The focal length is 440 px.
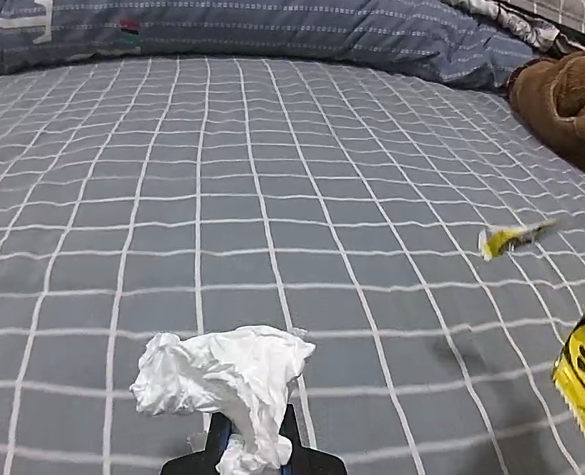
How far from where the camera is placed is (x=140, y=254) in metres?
0.281

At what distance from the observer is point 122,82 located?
0.620 meters

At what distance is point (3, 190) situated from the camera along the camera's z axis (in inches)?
13.49

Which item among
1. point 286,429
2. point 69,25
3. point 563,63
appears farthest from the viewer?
point 69,25

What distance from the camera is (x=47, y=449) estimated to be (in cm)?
16.3

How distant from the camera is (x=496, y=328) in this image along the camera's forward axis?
26.6 centimetres

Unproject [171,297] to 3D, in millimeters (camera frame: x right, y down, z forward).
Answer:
(-72, 35, 252)

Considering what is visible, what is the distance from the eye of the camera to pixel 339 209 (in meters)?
0.358

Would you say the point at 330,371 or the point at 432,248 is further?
the point at 432,248

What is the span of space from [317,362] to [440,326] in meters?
0.088

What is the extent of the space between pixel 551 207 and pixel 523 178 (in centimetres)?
6.5

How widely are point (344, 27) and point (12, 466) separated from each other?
0.799 m

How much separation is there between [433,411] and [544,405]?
80 millimetres

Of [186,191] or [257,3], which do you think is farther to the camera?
[257,3]

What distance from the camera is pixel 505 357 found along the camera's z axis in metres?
0.246

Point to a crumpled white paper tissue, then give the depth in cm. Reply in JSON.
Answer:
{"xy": [226, 382], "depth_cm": 9.0}

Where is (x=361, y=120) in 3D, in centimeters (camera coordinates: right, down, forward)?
(9.2, -15.6, 56.0)

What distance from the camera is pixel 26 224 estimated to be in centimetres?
29.7

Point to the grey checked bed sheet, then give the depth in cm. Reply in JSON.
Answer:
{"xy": [41, 251], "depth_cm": 27.2}
